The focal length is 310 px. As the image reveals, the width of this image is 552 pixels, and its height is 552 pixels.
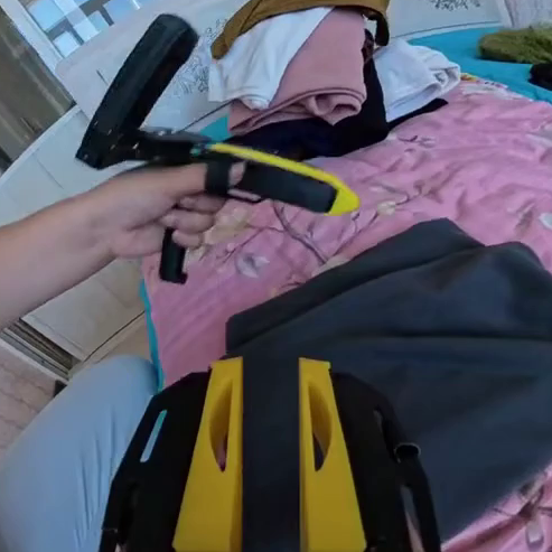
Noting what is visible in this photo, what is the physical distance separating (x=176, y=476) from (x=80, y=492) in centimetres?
32.1

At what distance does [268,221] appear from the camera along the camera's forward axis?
41.4 centimetres

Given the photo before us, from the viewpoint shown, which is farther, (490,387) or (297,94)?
(297,94)

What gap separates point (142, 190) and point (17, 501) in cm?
34.0

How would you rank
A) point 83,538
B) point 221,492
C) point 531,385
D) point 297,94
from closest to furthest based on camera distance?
point 221,492 → point 531,385 → point 83,538 → point 297,94

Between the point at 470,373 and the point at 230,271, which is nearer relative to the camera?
the point at 470,373

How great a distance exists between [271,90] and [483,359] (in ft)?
1.325

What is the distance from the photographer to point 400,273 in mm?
240

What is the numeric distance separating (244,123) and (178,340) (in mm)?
344

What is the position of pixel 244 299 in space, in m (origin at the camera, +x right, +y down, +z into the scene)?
(-0.034, 0.025, 0.341)

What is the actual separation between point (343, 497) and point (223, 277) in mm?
337

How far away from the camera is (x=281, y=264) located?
34.9 cm

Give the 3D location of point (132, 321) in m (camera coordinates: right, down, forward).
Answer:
(-0.712, 0.200, 1.456)

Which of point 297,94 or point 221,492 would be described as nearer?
point 221,492

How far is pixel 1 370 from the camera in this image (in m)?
1.046

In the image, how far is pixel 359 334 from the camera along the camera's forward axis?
0.218m

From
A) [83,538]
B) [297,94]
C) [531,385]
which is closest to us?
[531,385]

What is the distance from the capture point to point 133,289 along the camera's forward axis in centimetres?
138.1

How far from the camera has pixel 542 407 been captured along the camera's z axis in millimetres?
145

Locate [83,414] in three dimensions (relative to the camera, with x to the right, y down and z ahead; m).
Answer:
(-0.233, 0.152, 0.306)

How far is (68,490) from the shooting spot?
0.240 m

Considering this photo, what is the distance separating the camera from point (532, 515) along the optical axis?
110 mm

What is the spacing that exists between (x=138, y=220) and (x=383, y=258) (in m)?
0.196
